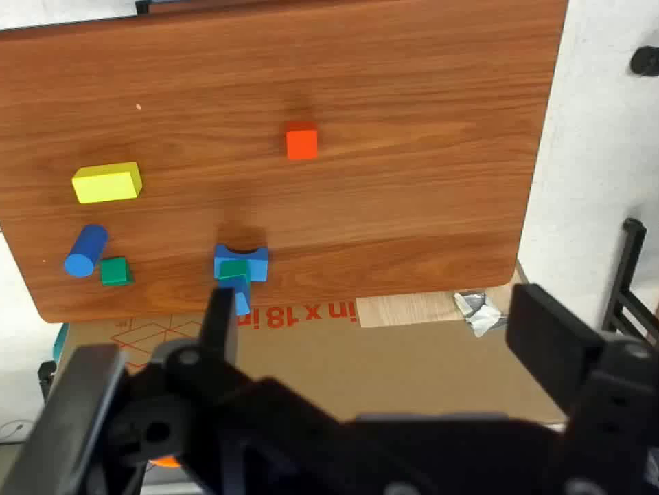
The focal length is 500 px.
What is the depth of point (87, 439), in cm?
8.7
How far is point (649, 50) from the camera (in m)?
1.159
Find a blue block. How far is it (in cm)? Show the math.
Pixel: (86, 251)
Endpoints: (74, 275), (98, 225)
Apparent size = √((98 - 74)² + (275 - 225)²) = 55 px
Actual size ≈ 6.3 cm
Distance = focal length · actual size / apparent size = 500 · 6.3 / 55 = 57.3 cm
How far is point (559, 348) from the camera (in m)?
0.133
